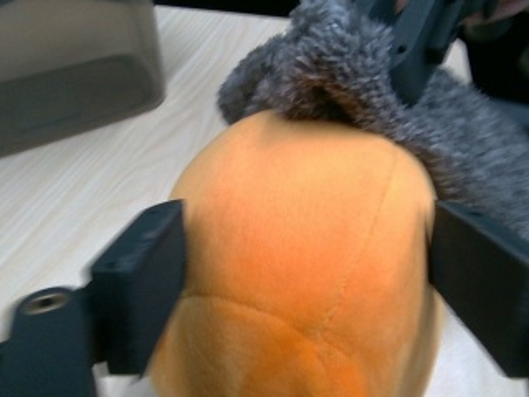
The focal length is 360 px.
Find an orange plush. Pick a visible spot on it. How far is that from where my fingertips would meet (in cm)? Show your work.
Where the fingertips would meet: pixel (306, 222), depth ≈ 11.4 cm
Orange plush: pixel (306, 318), depth ≈ 8.2 cm
Forward = object depth − fingertip depth = 8.2 − 11.4 = -3.2 cm
Right of the fingertips ≈ -0.3 cm
Down from the fingertips ≈ 2.0 cm
Distance = √(forward² + right² + down²) = √((-3.2)² + (-0.3)² + 2.0²) = 3.8 cm
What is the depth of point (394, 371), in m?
0.09
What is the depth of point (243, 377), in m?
0.08
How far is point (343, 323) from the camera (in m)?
0.10
